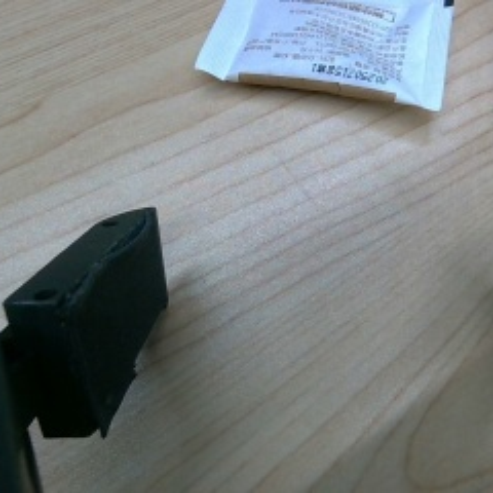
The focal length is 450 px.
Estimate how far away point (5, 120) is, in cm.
12.3
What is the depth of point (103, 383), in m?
0.071
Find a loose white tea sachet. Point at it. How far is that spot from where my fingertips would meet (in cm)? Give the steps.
Where the fingertips would meet: at (325, 227), depth ≈ 10.8 cm
Loose white tea sachet: at (333, 50), depth ≈ 12.5 cm
Forward = object depth − fingertip depth = 12.5 − 10.8 = 1.7 cm
Right of the fingertips ≈ 0.3 cm
Down from the fingertips ≈ -5.1 cm
Total distance = √(forward² + right² + down²) = √(1.7² + 0.3² + (-5.1)²) = 5.4 cm
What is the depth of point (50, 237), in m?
0.109
